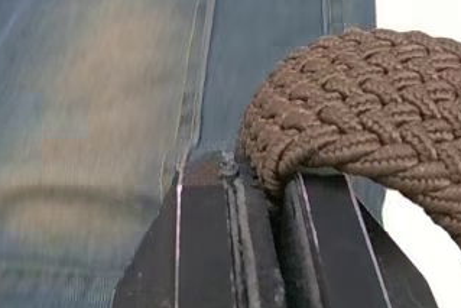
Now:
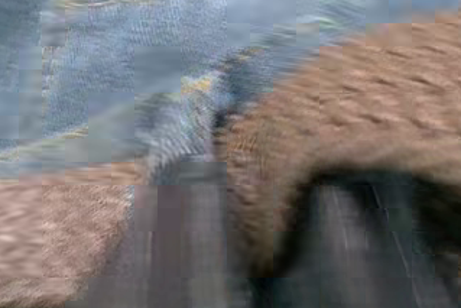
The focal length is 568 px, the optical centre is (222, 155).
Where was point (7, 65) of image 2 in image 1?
out of view
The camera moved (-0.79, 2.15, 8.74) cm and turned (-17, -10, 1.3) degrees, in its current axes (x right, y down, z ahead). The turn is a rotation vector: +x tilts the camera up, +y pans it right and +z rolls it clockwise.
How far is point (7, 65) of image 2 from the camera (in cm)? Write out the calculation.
Same point in image 1: out of view, so can't triangulate
Depth ≈ 15.9 cm
